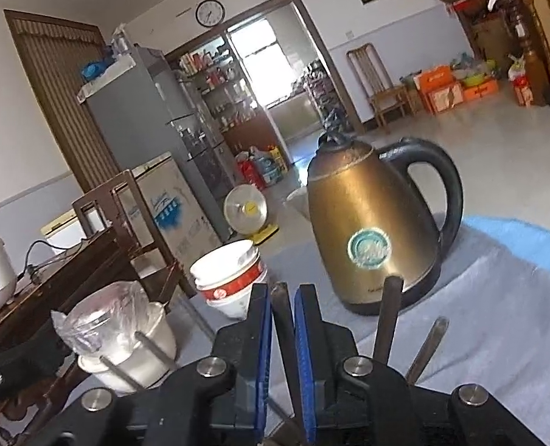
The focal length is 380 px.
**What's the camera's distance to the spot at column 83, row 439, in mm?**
59 millimeters

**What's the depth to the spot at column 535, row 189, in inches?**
59.5 inches

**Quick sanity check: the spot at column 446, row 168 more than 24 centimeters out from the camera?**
yes

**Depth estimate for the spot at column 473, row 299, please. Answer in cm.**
39.1 centimeters

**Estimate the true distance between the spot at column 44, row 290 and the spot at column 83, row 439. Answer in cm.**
78.5 centimeters

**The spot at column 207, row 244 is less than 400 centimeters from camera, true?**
yes

